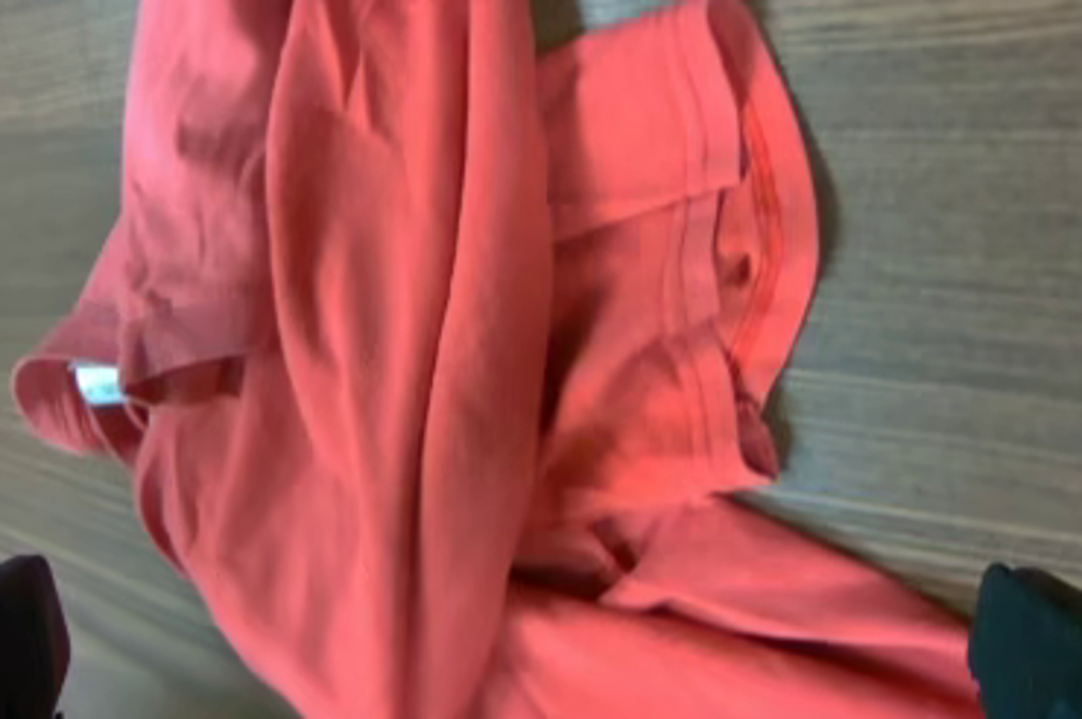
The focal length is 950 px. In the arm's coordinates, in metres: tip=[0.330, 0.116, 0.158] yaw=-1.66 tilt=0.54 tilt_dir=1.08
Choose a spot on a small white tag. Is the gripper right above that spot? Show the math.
Small white tag: at (95, 378)
Spot straight below the gripper: (867, 269)
Offset right in the image ≈ -0.261 m
Offset up in the image ≈ -0.066 m
Image right, in the arm's axes = (cos(yaw), sin(yaw)) = (cos(-1.66), sin(-1.66)) = (-0.089, -0.996)
Image up, in the arm's axes = (-sin(yaw), cos(yaw)) = (0.996, -0.089)
Move = offset right × image right + offset up × image up = -0.261 × (-0.089, -0.996) + (-0.066) × (0.996, -0.089) = (-0.043, 0.266) m
Goal = tip + move = (0.330, 0.116) + (-0.043, 0.266) = (0.287, 0.382) m
Distance to move = √((-0.043)² + 0.266²) = 0.269 m
Lined up (within 0.02 m)? 0.269 ≥ 0.02, so no
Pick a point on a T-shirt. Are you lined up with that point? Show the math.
T-shirt: at (440, 311)
Spot straight below the gripper: (867, 269)
Offset right in the image ≈ -0.108 m
Offset up in the image ≈ -0.018 m
Image right, in the arm's axes = (cos(yaw), sin(yaw)) = (cos(-1.66), sin(-1.66)) = (-0.089, -0.996)
Image up, in the arm's axes = (-sin(yaw), cos(yaw)) = (0.996, -0.089)
Move = offset right × image right + offset up × image up = -0.108 × (-0.089, -0.996) + (-0.018) × (0.996, -0.089) = (-0.008, 0.109) m
Goal = tip + move = (0.330, 0.116) + (-0.008, 0.109) = (0.322, 0.225) m
Distance to move = √((-0.008)² + 0.109²) = 0.109 m
Lined up (within 0.02 m)? 0.109 ≥ 0.02, so no
